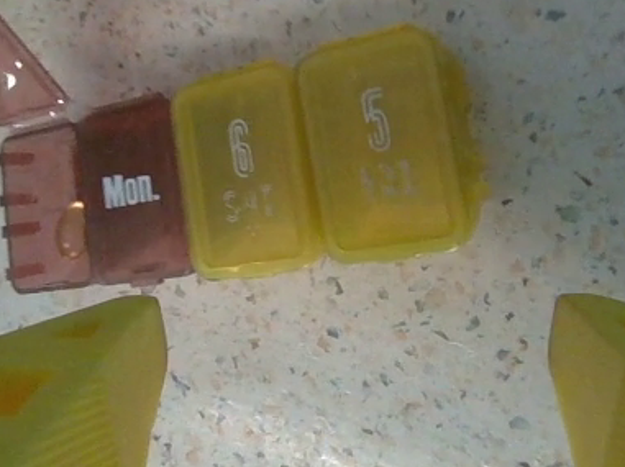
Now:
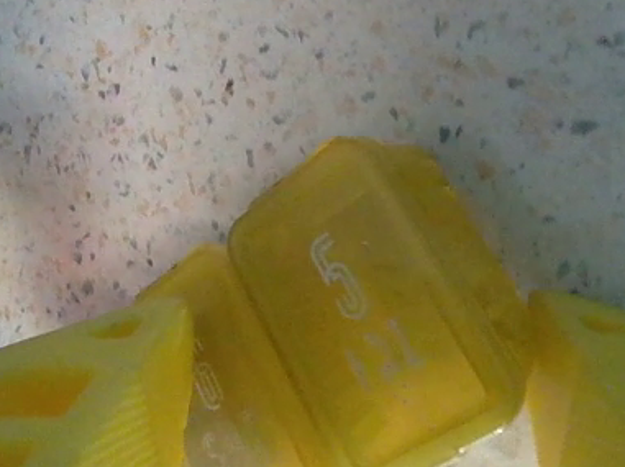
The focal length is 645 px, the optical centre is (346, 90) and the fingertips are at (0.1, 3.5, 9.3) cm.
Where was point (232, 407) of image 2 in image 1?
[257, 179]
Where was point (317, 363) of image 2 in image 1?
[336, 170]
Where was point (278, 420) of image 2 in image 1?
[290, 198]
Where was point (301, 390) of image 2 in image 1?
[316, 184]
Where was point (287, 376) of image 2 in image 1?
[309, 171]
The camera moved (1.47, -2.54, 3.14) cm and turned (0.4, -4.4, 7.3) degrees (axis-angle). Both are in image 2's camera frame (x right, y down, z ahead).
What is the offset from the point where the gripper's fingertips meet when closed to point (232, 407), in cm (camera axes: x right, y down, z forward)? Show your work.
In image 1: (257, 179)
Lens distortion: small
Corrected for the turn = (257, 179) rotated by (-0.4, 4.4, -7.3) degrees = (319, 190)
Parallax in y = 190 - 407 = -217 px
Pixels from centre = 190 - 90 = 100 px
Depth = (focal length * move down - pixels from centre * move ahead) / parallax = (645 * (-2.54) - 100 * 3.14) / (-217) = (-1638.3 - 314) / (-217) = -1952.3 / (-217) = 9.0 cm
Right of the camera = (x - centre x) * depth / focal length = (232 - 346) * 9.0 / 645 = -1.6 cm
Down from the camera = (y - centre y) * depth / focal length = (407 - 90) * 9.0 / 645 = 4.4 cm
Offset = (right, down, depth) - fingertips = (-1.6, 4.4, 9.0) - (0.1, 3.5, 9.3) = (-1.7, 0.9, -0.3) cm
Between the fingers? yes
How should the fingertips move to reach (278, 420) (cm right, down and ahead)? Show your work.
In image 1: (290, 198)
Lens distortion: small
Corrected for the turn = (290, 198) rotated by (-0.4, 4.4, -7.3) degrees = (354, 205)
Parallax in y = 205 - 420 = -215 px
Pixels from centre = 205 - 90 = 115 px
Depth = (focal length * move down - pixels from centre * move ahead) / parallax = (645 * (-2.54) - 115 * 3.14) / (-215) = (-1638.3 - 361.1) / (-215) = -1999.4 / (-215) = 9.3 cm
Right of the camera = (x - centre x) * depth / focal length = (278 - 346) * 9.3 / 645 = -1.0 cm
Down from the camera = (y - centre y) * depth / focal length = (420 - 90) * 9.3 / 645 = 4.8 cm
Offset = (right, down, depth) - fingertips = (-1.0, 4.8, 9.3) - (0.1, 3.5, 9.3) = (-1.1, 1.3, 0.0) cm
Between the fingers? maybe
